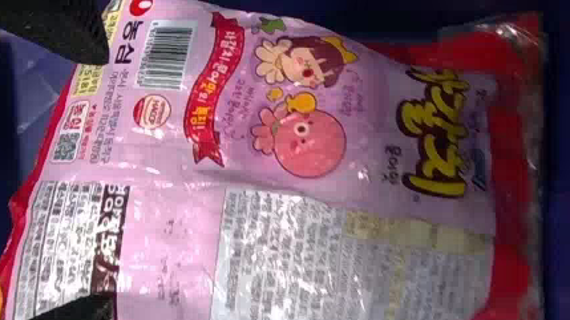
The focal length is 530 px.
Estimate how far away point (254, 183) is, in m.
0.198
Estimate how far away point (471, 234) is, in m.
0.208
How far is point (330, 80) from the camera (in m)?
0.211
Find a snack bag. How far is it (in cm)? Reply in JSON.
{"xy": [304, 259], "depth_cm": 19.3}
